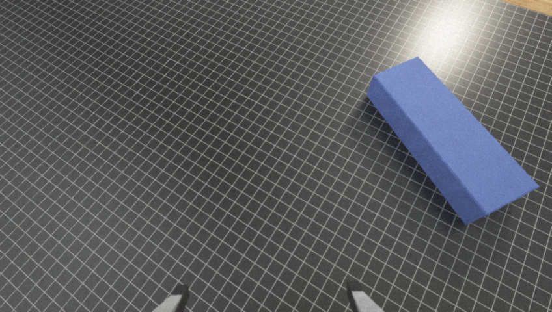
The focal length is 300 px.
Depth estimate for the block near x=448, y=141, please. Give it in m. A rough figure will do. About 0.26 m.
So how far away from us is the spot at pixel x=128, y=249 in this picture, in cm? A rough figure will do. 27 cm.
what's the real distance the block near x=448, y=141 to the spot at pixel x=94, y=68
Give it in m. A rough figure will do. About 0.39 m, straight-line.
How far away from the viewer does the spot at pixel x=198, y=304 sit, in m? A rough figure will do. Maybe 0.24 m.
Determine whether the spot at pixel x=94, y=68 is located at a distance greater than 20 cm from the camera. Yes.
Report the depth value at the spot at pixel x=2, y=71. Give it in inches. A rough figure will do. The camera is 15 in from the spot at pixel x=2, y=71.
